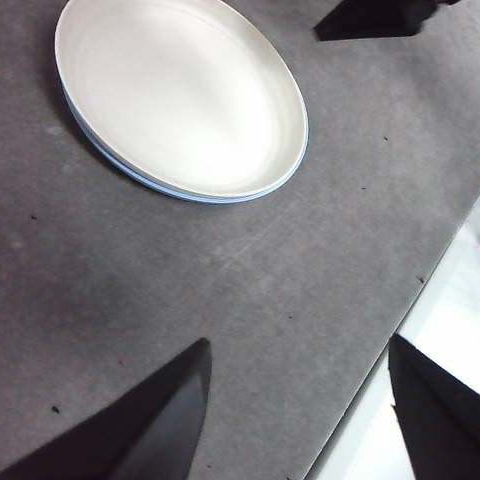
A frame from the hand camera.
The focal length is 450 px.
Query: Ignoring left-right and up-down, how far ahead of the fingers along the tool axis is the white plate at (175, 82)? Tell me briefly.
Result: Something like 30.6 centimeters.
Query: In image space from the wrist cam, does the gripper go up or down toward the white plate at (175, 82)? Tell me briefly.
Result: Up, in the image.
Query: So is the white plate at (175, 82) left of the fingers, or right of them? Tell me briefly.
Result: I'm going with left.
